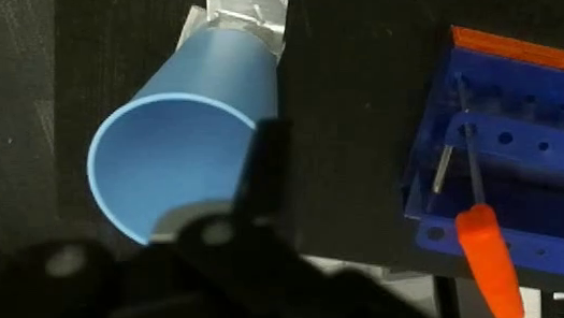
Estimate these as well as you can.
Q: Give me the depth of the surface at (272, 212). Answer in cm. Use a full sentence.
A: The surface at (272, 212) has a depth from the camera of 12.6 centimetres.
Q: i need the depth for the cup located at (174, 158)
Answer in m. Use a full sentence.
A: Along the camera's viewing axis, the cup located at (174, 158) is 0.451 metres out.
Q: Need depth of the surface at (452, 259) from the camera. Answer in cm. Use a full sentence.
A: The camera is separated from the surface at (452, 259) by 58.8 centimetres.
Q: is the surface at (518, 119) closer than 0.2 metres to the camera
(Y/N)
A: N
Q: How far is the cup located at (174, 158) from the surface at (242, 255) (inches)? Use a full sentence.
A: A string stretched from the cup located at (174, 158) to the surface at (242, 255) would measure 13.6 inches.
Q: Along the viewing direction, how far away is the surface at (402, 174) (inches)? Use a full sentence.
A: In camera coordinates, the surface at (402, 174) has a depth of 21.8 inches.
